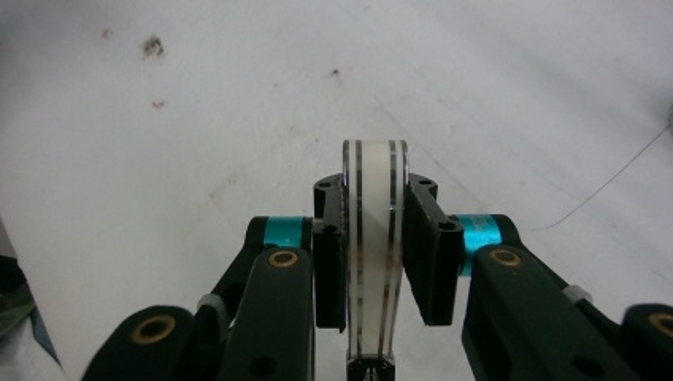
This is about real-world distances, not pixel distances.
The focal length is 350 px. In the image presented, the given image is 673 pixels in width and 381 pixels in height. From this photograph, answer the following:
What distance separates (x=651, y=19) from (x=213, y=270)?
1.025 feet

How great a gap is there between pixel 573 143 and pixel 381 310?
163 millimetres

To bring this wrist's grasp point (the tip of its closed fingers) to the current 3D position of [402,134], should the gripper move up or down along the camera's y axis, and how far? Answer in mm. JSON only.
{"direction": "up", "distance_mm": 42}

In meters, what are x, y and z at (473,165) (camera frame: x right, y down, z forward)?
(0.083, -0.014, 0.207)

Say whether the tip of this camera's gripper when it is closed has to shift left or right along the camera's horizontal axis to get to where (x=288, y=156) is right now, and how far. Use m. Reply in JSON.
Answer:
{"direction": "left", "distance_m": 0.041}

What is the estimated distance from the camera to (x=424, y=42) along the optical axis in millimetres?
235

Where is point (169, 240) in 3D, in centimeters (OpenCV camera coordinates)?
(-11.1, 3.4, 22.9)

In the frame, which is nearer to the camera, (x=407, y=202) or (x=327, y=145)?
(x=407, y=202)

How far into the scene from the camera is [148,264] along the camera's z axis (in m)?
0.23

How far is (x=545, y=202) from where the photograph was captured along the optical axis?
0.638 feet

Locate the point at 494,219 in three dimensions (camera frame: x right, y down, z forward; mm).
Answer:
(39, 7, 84)

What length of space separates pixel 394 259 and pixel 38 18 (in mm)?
401

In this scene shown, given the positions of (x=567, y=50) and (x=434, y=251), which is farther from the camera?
(x=567, y=50)

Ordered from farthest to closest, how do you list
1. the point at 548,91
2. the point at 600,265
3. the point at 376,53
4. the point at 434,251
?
the point at 376,53 → the point at 548,91 → the point at 600,265 → the point at 434,251

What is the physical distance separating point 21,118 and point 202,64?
16.4 centimetres

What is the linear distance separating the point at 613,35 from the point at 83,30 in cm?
40.6

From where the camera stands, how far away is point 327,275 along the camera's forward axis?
80mm

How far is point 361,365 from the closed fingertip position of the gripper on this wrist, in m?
0.07

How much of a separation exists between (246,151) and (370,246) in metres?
0.16

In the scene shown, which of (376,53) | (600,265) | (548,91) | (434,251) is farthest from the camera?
(376,53)

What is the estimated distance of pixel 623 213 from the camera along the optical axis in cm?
18.6

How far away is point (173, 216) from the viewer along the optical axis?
0.23m

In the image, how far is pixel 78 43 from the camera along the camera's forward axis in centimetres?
29.7

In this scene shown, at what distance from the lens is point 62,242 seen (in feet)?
0.80

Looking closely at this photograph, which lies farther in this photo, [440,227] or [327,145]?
[327,145]

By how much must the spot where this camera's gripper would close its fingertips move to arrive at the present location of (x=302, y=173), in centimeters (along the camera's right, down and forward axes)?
(-3.1, -1.7, 11.3)

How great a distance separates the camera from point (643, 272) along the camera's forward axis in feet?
0.58
